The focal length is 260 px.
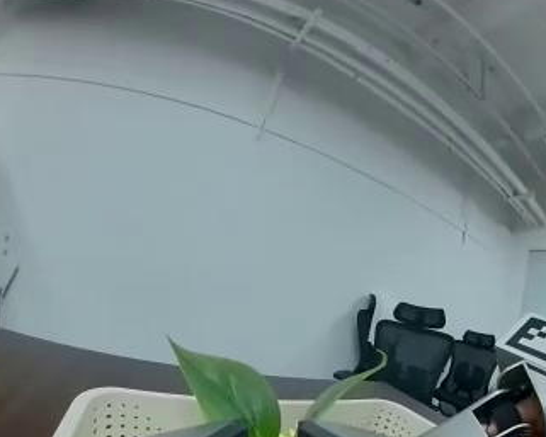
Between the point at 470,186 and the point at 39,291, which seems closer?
the point at 39,291

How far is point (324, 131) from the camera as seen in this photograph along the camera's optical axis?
2132 millimetres

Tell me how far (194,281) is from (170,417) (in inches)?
59.97

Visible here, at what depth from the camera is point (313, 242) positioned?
1.921m

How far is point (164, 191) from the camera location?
167.0 cm

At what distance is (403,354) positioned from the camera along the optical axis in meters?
1.345

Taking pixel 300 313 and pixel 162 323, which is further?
pixel 300 313

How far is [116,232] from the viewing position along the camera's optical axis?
1.530 m

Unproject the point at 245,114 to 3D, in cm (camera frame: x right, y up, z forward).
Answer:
(-19.9, 78.0, 194.7)

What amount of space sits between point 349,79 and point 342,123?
1.673 feet

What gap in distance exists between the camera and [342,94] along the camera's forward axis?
226.7 centimetres

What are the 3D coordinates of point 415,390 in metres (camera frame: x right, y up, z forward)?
(0.855, -0.957, 1.147)

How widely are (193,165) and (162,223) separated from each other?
1.452ft

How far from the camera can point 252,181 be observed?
1867mm

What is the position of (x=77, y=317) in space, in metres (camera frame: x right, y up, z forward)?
(-1.276, -0.560, 1.340)

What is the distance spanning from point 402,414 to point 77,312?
1.843 meters

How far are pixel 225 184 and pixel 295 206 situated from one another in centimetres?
52.5

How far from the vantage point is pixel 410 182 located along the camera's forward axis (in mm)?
2354

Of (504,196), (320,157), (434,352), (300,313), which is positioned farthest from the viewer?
(504,196)

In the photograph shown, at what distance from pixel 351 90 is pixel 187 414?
2640 millimetres

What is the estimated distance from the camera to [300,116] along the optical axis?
2088mm

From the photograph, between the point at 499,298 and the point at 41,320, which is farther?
the point at 499,298

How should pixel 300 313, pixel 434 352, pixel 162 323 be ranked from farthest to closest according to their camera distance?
pixel 300 313, pixel 162 323, pixel 434 352
